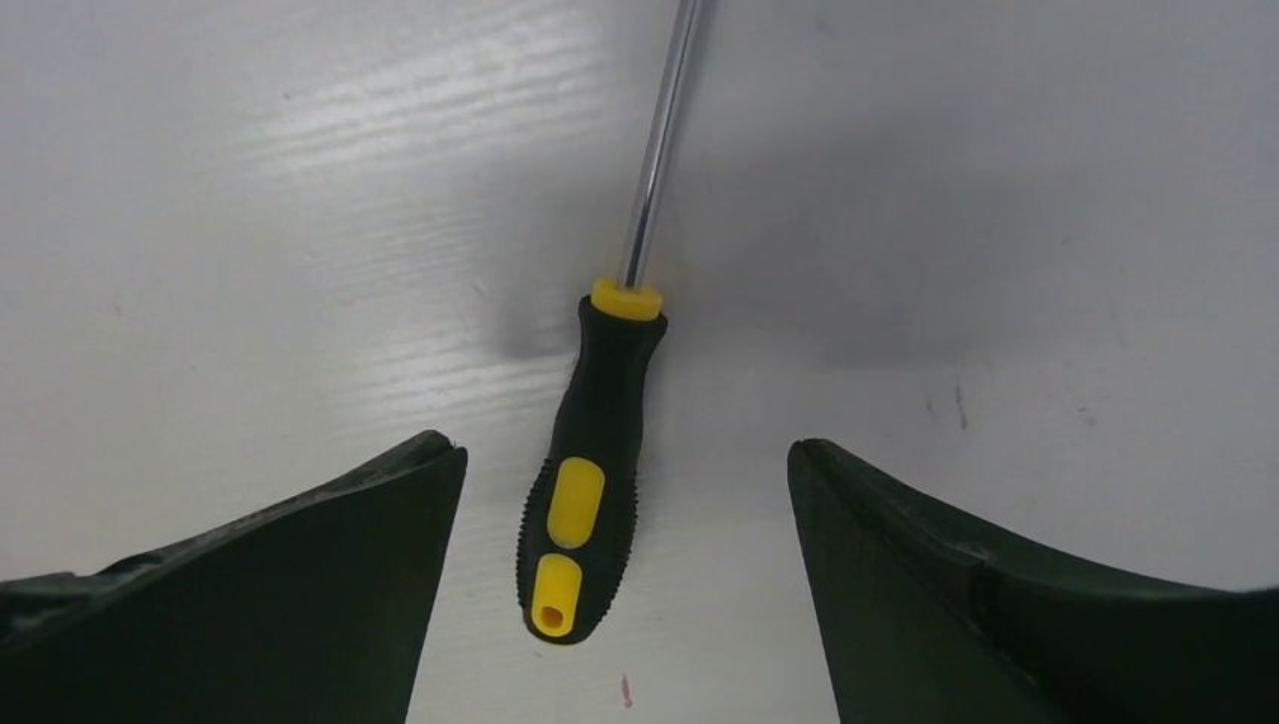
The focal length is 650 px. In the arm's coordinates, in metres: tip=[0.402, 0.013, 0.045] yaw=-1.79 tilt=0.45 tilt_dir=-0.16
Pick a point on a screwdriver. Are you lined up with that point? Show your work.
Screwdriver: pixel (584, 498)
Going straight down, the gripper lands at: (625, 412)
Error right in the picture ≈ -0.010 m
Error up in the picture ≈ -0.021 m
Picture right, in the arm's axes = (cos(yaw), sin(yaw)) = (cos(-1.79), sin(-1.79)) = (-0.217, -0.976)
Picture up, in the arm's axes = (-sin(yaw), cos(yaw)) = (0.976, -0.217)
Move = error right × picture right + error up × picture up = -0.010 × (-0.217, -0.976) + (-0.021) × (0.976, -0.217) = (-0.018, 0.014) m
New position = tip + move = (0.402, 0.013) + (-0.018, 0.014) = (0.384, 0.027) m
Length of the move = √((-0.018)² + 0.014²) = 0.023 m
Lined up (within 0.02 m)? 0.023 ≥ 0.02, so no
